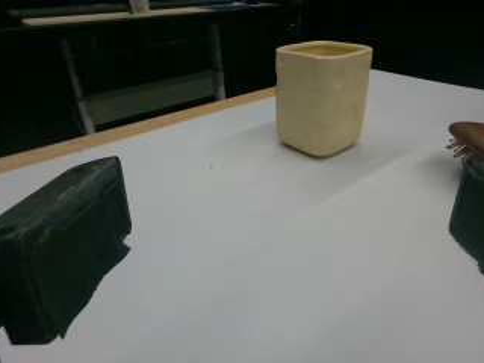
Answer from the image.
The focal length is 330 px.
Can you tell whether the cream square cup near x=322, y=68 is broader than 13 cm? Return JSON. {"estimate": false}
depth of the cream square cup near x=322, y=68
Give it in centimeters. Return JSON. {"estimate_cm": 31.1}
